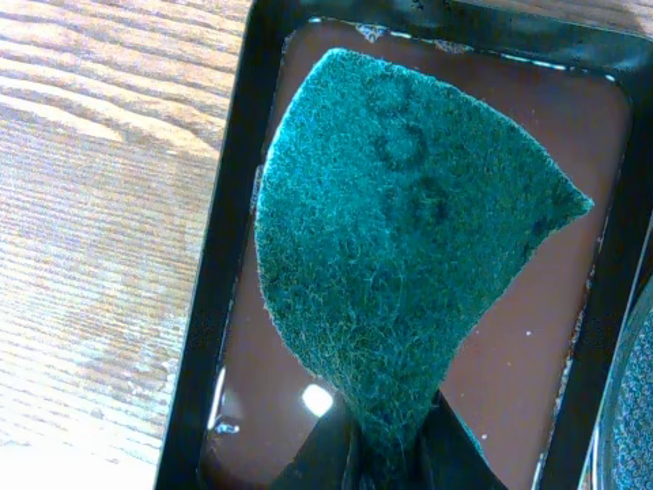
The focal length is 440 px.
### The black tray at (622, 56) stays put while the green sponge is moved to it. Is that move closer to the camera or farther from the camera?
farther

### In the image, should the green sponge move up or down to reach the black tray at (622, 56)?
up

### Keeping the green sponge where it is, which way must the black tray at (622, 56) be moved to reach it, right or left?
left

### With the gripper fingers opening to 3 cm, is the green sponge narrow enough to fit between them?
no

